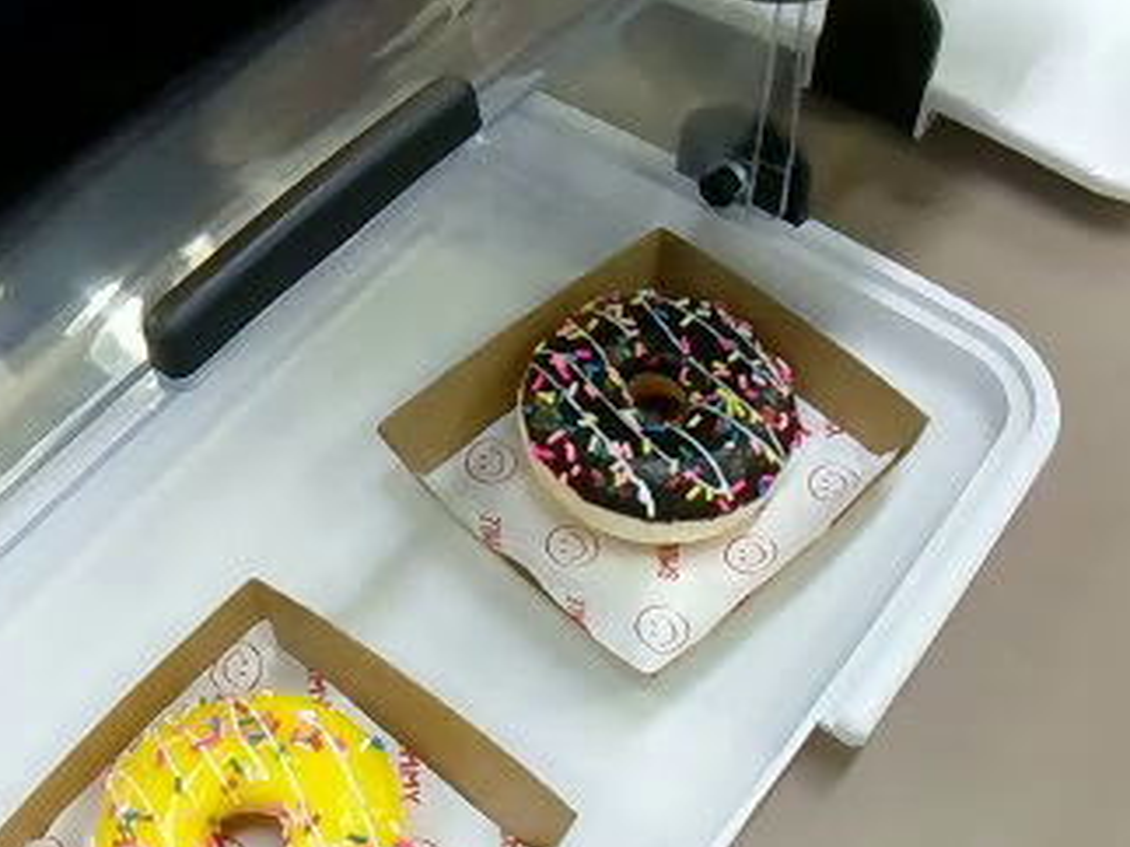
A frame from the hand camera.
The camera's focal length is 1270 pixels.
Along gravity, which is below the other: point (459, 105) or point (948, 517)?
Point (948, 517).
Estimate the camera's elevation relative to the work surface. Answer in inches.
14.7 in.
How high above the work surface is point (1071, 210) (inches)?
0.0 in.
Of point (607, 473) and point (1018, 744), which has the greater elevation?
Point (607, 473).
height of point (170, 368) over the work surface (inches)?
7.7 in.
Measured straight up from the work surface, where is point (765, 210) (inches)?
1.2 in.
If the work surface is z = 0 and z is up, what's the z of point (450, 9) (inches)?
7.5 in.
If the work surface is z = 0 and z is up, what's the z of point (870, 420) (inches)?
0.9 in.
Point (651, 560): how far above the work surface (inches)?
0.6 in.
